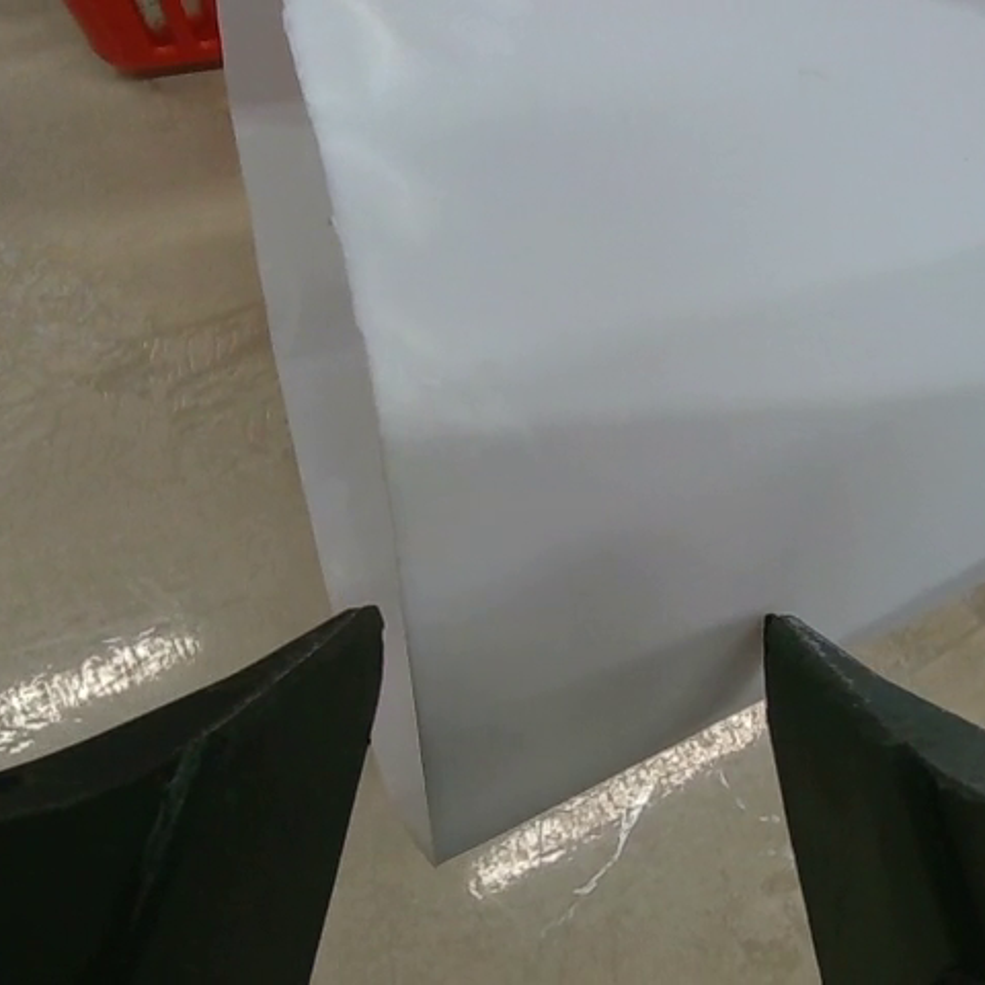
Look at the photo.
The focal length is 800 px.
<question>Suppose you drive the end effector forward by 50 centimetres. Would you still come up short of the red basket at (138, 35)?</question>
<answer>No</answer>
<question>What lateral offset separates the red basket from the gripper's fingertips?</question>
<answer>15.2 centimetres left</answer>
